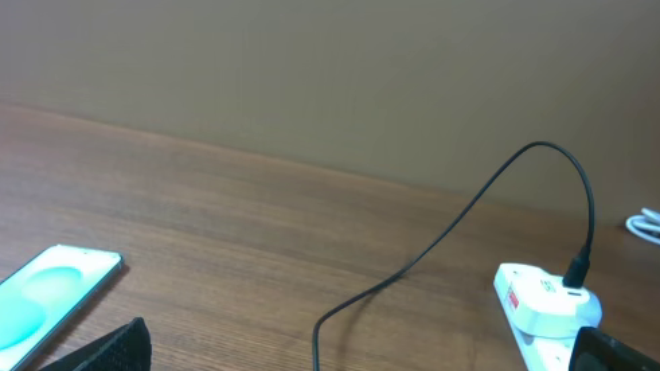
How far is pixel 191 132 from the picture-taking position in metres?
0.669

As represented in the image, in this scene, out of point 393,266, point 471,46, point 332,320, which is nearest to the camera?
point 332,320

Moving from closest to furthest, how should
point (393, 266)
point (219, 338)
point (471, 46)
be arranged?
point (219, 338)
point (393, 266)
point (471, 46)

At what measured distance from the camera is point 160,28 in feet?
2.014

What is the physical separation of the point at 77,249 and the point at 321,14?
0.382 m

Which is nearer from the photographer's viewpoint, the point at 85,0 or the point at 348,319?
the point at 348,319

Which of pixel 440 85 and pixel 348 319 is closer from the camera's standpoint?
pixel 348 319

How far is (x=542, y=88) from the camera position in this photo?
53.4 cm

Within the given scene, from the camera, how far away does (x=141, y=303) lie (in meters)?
0.357

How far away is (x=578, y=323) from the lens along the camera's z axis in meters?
0.320

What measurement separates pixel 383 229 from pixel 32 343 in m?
0.331

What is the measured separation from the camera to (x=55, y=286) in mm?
350

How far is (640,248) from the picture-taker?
53.1 centimetres

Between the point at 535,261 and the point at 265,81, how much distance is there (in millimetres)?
417

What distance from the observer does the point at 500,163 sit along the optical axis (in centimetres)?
58.5

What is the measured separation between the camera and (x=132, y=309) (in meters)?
0.348

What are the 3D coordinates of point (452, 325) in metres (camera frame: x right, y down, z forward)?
(0.106, 0.121, 0.368)

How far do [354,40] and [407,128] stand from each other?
5.35 inches

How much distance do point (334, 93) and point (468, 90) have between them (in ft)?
0.587

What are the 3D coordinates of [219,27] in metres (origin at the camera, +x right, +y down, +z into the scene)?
(-0.146, -0.211, 0.594)

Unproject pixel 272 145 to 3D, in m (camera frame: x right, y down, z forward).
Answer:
(-0.083, -0.058, 0.650)

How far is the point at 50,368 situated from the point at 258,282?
1.069ft

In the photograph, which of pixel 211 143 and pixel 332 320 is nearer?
pixel 332 320
